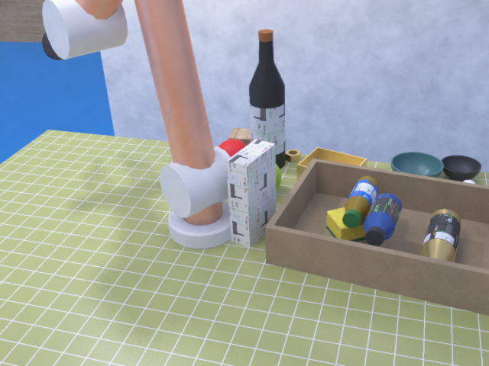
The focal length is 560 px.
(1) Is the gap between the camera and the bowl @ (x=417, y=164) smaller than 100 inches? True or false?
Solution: True
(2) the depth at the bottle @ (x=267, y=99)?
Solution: 45.8 inches
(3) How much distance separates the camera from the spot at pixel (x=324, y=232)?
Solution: 40.7 inches
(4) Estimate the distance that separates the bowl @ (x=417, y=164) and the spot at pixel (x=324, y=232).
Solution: 12.5 inches
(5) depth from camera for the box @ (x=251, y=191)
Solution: 37.8 inches
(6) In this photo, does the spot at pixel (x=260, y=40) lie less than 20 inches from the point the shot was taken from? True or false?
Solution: False
